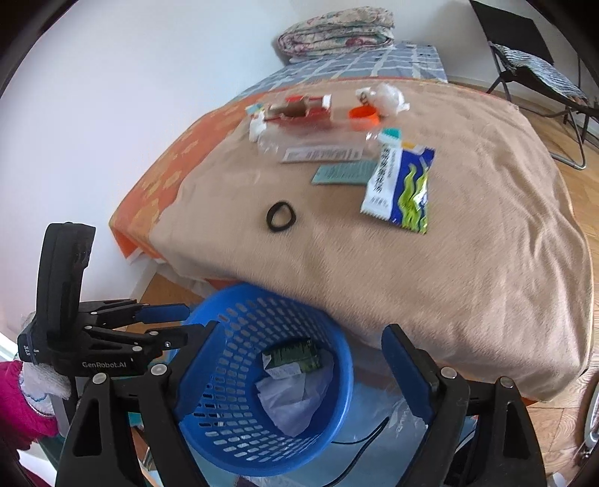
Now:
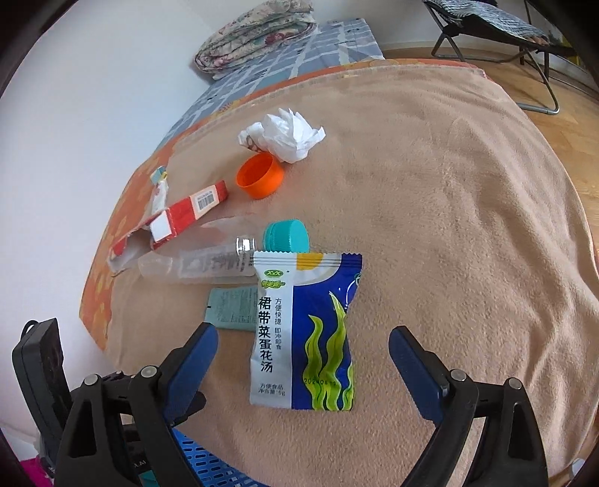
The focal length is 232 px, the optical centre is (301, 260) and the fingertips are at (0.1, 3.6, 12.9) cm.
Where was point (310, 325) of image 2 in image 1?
[409, 169]
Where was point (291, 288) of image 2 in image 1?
[400, 150]
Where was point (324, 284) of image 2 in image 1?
[417, 154]
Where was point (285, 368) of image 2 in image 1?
[389, 191]
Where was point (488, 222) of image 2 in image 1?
[500, 169]
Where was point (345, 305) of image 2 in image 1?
[428, 166]
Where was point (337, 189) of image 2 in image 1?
[414, 135]
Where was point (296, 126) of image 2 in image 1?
[399, 93]
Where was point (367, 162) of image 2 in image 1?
[433, 128]
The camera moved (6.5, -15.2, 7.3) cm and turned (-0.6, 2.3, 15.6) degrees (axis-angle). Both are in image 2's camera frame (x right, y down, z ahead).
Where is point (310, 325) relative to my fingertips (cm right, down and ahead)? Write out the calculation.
Same point in image 1: (409, 169)
Lens distortion: too large to triangulate
Depth: about 12.6 cm
Right of the camera = (x - centre x) * depth / focal length = (310 - 301) * 12.6 / 232 = 0.5 cm
Down from the camera = (y - centre y) * depth / focal length = (325 - 260) * 12.6 / 232 = 3.5 cm
From the fingertips = (right, down, depth) - fingertips = (0.5, 3.5, 12.6) - (0.1, 3.6, 12.9) = (0.4, -0.1, -0.3) cm
Would closing now pinch that exact spot? yes
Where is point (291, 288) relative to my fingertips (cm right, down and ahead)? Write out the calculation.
Same point in image 1: (400, 150)
Lens distortion: too large to triangulate
Depth: about 12.9 cm
Right of the camera = (x - centre x) * depth / focal length = (291 - 301) * 12.9 / 232 = -0.6 cm
Down from the camera = (y - centre y) * depth / focal length = (288 - 260) * 12.9 / 232 = 1.6 cm
From the fingertips = (right, down, depth) - fingertips = (-0.6, 1.6, 12.9) - (0.1, 3.6, 12.9) = (-0.7, -2.0, 0.0) cm
Would closing now pinch that exact spot? no
